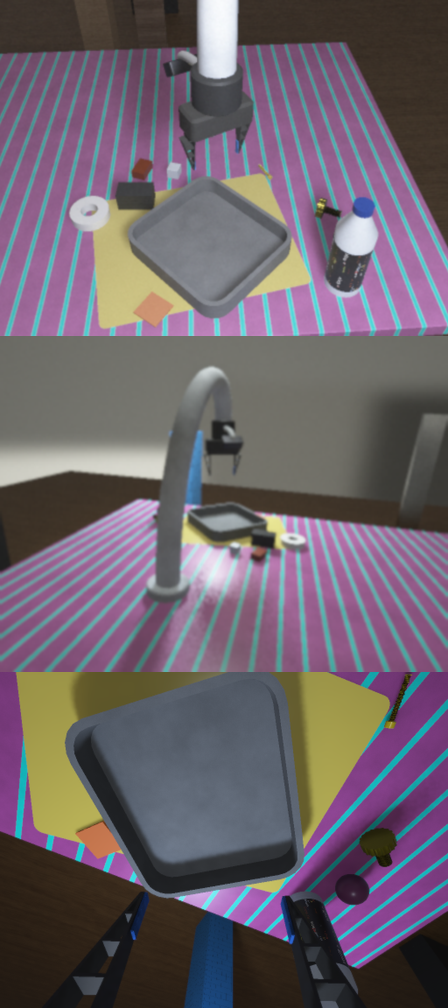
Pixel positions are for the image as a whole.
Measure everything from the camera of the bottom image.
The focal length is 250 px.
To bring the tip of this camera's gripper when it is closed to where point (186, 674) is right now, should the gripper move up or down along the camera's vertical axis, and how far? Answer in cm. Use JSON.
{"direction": "up", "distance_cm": 18.9}

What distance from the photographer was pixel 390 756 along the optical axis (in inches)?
10.65

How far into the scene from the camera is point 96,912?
6.063 feet

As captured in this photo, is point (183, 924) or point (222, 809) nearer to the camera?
point (222, 809)

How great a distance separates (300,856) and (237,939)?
184.0cm

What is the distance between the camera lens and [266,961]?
213.0cm

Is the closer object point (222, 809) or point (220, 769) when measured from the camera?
point (220, 769)

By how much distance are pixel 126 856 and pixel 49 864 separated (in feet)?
5.409

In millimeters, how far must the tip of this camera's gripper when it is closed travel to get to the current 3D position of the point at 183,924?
1879

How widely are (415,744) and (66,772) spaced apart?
0.387m

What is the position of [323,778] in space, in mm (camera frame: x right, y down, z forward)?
(114, -71, 285)

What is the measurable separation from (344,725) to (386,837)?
0.459 ft

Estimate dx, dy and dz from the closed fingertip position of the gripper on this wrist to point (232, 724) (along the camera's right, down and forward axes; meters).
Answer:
(0.014, -0.151, 0.113)

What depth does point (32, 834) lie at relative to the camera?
0.340 meters

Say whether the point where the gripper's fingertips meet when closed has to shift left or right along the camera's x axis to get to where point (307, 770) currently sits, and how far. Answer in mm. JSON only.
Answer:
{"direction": "right", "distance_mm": 99}

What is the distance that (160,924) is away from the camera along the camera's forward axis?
74.90 inches

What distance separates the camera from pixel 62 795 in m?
0.306

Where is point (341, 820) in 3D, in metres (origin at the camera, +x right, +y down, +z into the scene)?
(0.148, -0.025, 0.314)

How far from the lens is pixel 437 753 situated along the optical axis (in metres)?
0.267

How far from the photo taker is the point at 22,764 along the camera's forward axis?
28.7 centimetres

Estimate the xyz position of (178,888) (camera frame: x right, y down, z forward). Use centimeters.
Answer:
(-6.2, 6.7, 34.6)

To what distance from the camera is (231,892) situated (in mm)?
388

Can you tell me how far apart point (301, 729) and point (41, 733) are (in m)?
0.276

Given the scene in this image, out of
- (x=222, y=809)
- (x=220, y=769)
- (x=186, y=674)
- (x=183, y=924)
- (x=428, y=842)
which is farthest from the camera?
(x=183, y=924)

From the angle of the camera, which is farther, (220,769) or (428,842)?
(428,842)

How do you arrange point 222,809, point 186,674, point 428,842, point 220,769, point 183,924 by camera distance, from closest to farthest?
point 186,674 → point 220,769 → point 222,809 → point 428,842 → point 183,924

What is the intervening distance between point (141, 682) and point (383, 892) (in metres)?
0.418
